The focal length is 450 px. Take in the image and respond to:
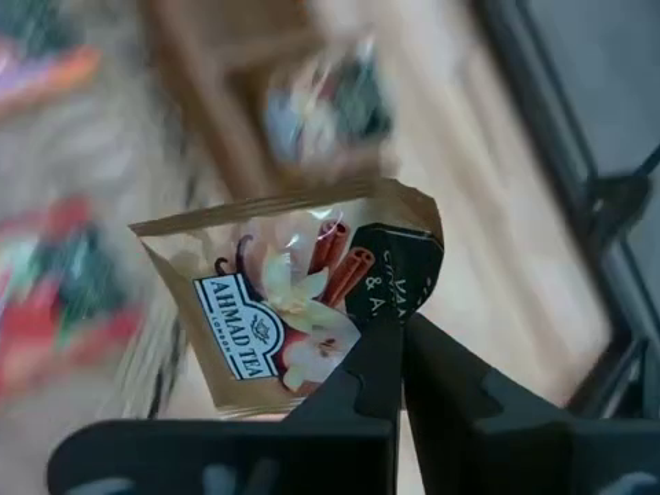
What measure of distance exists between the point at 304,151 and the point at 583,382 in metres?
0.342

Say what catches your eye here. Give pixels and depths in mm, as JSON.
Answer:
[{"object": "pale beige tea sachet", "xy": [289, 294], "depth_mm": 107}, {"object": "dark label", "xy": [400, 267], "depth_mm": 101}]

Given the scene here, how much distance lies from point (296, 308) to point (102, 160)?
16.0 centimetres

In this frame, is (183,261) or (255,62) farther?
(255,62)

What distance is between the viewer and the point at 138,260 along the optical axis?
222mm

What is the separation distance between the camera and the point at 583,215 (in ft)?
1.265

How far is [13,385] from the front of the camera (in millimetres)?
192

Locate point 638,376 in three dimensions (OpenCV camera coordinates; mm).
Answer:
(296, 123, 405)

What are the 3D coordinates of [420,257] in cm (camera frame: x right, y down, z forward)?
(2.0, 0.2, 9.9)

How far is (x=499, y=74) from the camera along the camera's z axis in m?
0.364

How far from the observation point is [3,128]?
20.1 cm

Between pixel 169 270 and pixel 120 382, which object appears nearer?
pixel 169 270

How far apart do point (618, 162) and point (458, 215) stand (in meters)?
2.079

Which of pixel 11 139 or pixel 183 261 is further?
pixel 11 139

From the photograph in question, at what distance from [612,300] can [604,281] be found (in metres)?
0.024

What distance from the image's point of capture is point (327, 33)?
9.06 inches

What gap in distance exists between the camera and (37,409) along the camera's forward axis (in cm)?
19.7

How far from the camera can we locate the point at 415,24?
32.6 centimetres
